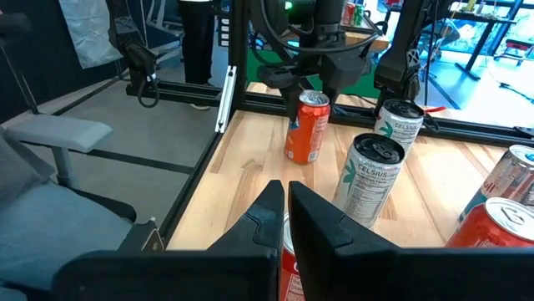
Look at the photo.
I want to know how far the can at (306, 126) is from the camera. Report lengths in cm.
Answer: 45.0 cm
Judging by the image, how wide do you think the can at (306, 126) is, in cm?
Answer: 5.1 cm
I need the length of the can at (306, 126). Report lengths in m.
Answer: 0.134 m
